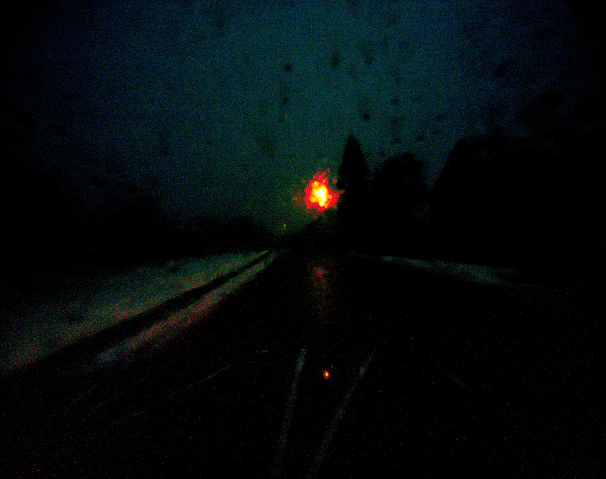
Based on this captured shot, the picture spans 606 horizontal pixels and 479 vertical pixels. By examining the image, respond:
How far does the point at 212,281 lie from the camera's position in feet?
27.9

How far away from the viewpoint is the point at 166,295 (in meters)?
6.16

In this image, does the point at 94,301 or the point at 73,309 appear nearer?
the point at 73,309

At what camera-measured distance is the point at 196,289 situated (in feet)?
23.2

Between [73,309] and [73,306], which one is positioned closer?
[73,309]

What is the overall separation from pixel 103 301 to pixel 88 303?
756mm

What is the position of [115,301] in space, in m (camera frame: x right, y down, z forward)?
(-5.28, 1.66, 5.95)

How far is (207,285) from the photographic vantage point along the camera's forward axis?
7.73 meters

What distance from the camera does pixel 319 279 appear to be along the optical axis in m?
8.88

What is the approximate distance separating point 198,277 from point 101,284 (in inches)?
360

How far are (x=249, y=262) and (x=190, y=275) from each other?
5.21 meters

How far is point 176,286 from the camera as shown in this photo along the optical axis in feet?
24.3

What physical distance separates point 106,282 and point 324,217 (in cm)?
4341

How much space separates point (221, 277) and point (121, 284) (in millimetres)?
6819

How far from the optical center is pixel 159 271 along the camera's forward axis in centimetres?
1846

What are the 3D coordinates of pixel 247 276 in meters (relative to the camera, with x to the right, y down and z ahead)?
(-2.47, 1.50, 9.30)

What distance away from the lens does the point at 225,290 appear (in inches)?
266

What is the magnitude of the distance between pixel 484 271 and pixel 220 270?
38.5 ft

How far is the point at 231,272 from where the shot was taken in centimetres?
1087

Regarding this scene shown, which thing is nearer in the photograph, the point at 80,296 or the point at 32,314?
the point at 32,314

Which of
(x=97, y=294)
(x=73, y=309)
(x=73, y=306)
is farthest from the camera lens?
(x=97, y=294)

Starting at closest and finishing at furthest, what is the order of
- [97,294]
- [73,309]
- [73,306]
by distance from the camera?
[73,309] → [73,306] → [97,294]

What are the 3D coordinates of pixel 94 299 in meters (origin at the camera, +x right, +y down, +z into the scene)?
(-7.29, 1.99, 7.40)
